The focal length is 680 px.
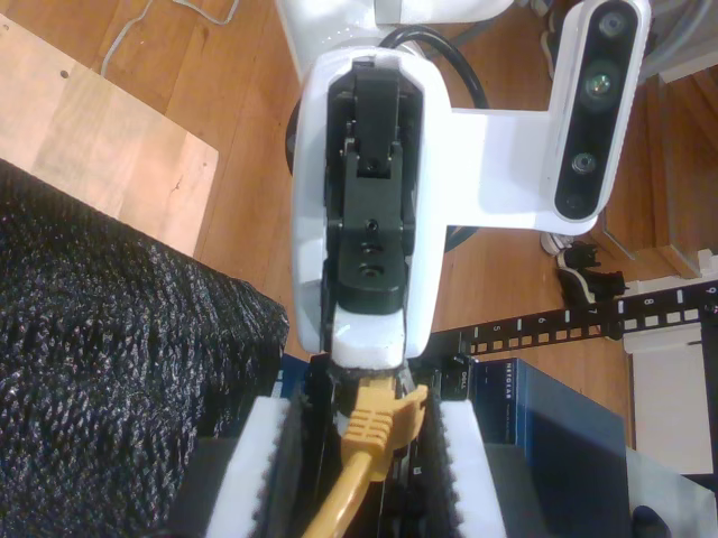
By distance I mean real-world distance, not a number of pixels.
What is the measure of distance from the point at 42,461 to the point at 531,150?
0.41 metres

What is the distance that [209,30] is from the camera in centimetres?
167.3

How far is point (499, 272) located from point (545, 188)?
7.494 feet

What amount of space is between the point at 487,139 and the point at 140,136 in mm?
512

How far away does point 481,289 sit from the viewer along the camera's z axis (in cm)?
240.7

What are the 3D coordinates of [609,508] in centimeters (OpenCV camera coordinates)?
(23.9, 23.9, 68.0)

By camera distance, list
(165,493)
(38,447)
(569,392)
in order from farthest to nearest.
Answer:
(569,392), (165,493), (38,447)

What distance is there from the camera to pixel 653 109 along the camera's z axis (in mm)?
3136

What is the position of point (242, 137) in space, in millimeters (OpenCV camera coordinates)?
(-305, -318, 1683)

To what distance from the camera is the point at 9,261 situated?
500 millimetres

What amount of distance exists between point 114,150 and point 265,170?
3.410 feet

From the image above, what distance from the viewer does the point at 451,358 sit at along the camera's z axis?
0.61m

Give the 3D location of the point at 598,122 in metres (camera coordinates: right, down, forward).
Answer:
(0.086, -0.054, 0.257)

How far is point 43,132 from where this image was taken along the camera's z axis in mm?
627

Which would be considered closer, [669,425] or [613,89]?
[613,89]

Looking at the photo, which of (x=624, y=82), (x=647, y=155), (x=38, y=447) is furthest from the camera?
(x=647, y=155)

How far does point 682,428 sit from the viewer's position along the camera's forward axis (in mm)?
2699

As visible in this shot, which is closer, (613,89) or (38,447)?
(613,89)

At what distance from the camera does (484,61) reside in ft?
8.21

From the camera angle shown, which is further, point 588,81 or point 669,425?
point 669,425

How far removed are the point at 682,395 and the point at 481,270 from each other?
1.04m

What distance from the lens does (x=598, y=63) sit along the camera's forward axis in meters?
0.25

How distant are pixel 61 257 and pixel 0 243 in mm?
44
